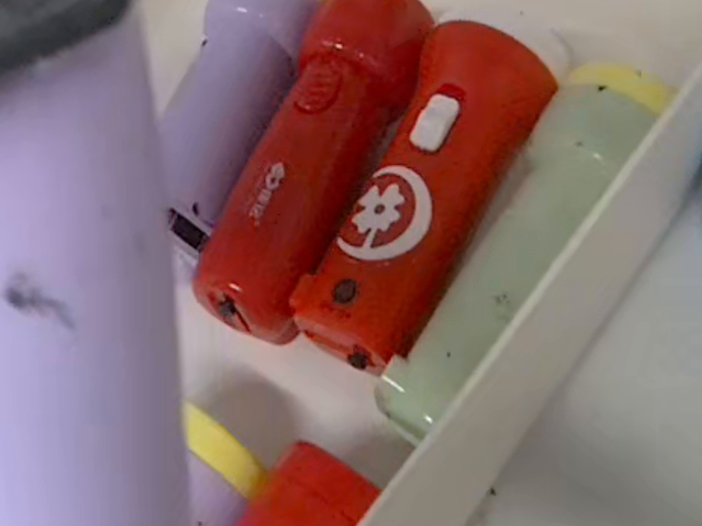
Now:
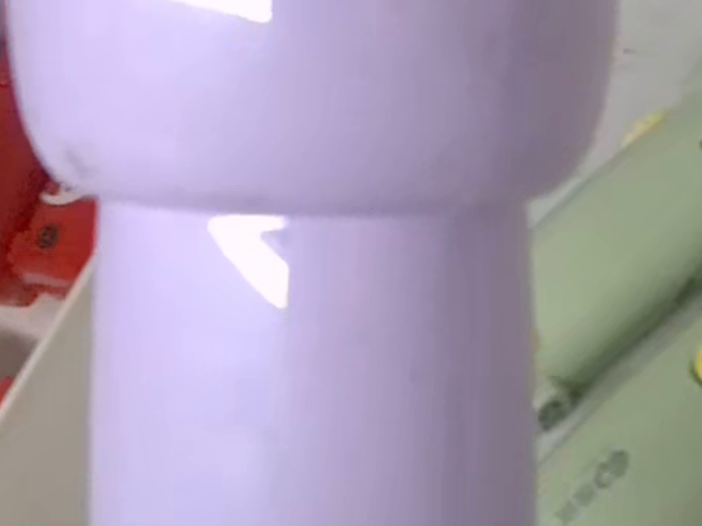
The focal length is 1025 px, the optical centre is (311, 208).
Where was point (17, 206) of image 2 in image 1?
[303, 244]
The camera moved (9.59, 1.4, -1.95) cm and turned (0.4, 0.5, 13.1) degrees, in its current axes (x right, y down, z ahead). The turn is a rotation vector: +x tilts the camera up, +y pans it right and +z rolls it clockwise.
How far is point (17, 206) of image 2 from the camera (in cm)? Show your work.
In image 1: (303, 244)
Lens distortion: small
With the camera's turn undone = (303, 244) rotated by (-0.4, -0.5, -13.1) degrees = (303, 253)
Disparity in x = 303 − 17 = 286 px
Pixels from centre = 303 − 311 = -8 px
Depth = (focal length × move right − pixels from centre × move ahead) ÷ disparity = (1025 × 9.59 − (-8) × (-1.95)) ÷ 286 = (9829.75 − 15.6) ÷ 286 = 9814.15 ÷ 286 = 34.3 cm
